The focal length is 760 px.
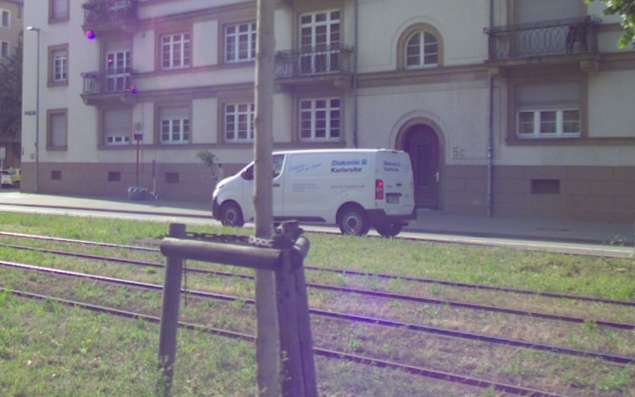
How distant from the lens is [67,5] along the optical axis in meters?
35.7

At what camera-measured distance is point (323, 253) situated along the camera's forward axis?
45.2 ft

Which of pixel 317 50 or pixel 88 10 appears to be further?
pixel 88 10

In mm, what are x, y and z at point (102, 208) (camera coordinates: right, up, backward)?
(-8553, -432, -29544)

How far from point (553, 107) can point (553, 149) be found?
125cm

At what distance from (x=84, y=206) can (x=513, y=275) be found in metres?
22.5

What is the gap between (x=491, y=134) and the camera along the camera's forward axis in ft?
82.1

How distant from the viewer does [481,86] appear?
25236 millimetres

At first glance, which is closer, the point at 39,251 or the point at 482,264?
the point at 482,264

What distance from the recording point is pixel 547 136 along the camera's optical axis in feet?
80.3

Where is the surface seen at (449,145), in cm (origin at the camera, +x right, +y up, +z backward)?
(413, 172, -2575)

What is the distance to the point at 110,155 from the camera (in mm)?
34148

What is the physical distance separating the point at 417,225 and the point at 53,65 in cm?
2646

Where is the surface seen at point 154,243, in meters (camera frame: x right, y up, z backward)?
(-3.18, -0.87, -14.64)

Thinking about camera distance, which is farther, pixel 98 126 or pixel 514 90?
pixel 98 126

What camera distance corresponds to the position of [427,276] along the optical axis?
37.2 feet

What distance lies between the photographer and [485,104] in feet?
82.5

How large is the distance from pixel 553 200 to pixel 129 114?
59.9 feet

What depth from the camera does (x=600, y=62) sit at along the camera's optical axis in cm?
2336

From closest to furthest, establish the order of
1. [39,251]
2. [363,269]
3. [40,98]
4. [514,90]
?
1. [363,269]
2. [39,251]
3. [514,90]
4. [40,98]

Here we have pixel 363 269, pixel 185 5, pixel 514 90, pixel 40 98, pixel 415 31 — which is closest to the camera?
pixel 363 269

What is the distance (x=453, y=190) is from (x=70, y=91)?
24.0 meters

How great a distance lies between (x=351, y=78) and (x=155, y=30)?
10.2m
